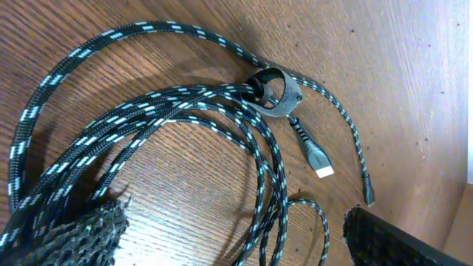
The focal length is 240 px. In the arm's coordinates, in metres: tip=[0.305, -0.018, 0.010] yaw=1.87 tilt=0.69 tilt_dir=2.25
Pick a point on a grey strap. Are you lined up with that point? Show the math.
Grey strap: pixel (275, 91)
Where the gripper would land if lowered vertically: (198, 190)
Error right in the image ≈ 0.050 m
Error up in the image ≈ 0.048 m
Image right, in the arm's axes = (cos(yaw), sin(yaw)) = (cos(1.87), sin(1.87)) = (-0.295, 0.956)
Image up, in the arm's axes = (-sin(yaw), cos(yaw)) = (-0.956, -0.295)
Move = error right × image right + error up × image up = 0.050 × (-0.295, 0.956) + 0.048 × (-0.956, -0.295) = (-0.061, 0.034) m
New position = tip + move = (0.305, -0.018) + (-0.061, 0.034) = (0.244, 0.016) m
Distance to move = √((-0.061)² + 0.034²) = 0.070 m
Lined up (within 0.02 m)? 0.070 ≥ 0.02, so no
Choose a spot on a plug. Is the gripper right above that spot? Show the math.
Plug: pixel (319, 162)
Where the gripper would land if lowered vertically: (198, 190)
Error right in the image ≈ 0.094 m
Error up in the image ≈ -0.003 m
Image right, in the arm's axes = (cos(yaw), sin(yaw)) = (cos(1.87), sin(1.87)) = (-0.295, 0.956)
Image up, in the arm's axes = (-sin(yaw), cos(yaw)) = (-0.956, -0.295)
Move = error right × image right + error up × image up = 0.094 × (-0.295, 0.956) + (-0.003) × (-0.956, -0.295) = (-0.025, 0.091) m
New position = tip + move = (0.305, -0.018) + (-0.025, 0.091) = (0.280, 0.073) m
Distance to move = √((-0.025)² + 0.091²) = 0.094 m
Lined up (within 0.02 m)? 0.094 ≥ 0.02, so no
